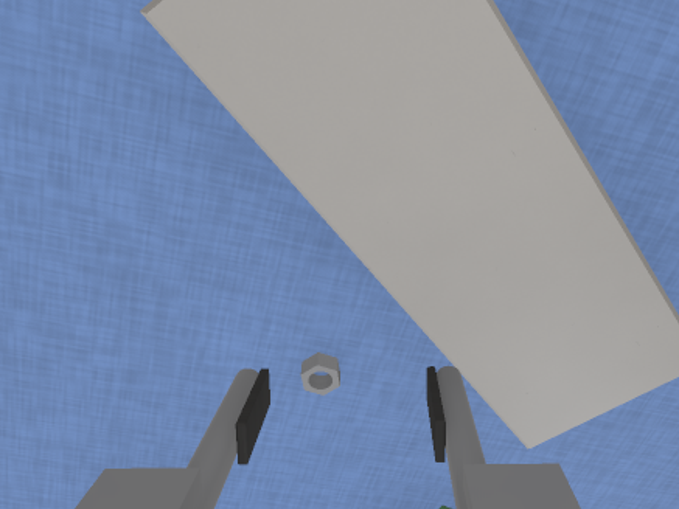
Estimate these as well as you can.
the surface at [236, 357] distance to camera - 8.8 inches
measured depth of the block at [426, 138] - 5.6 inches
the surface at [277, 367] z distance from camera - 8.9 inches
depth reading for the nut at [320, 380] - 8.9 inches
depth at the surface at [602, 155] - 7.0 inches
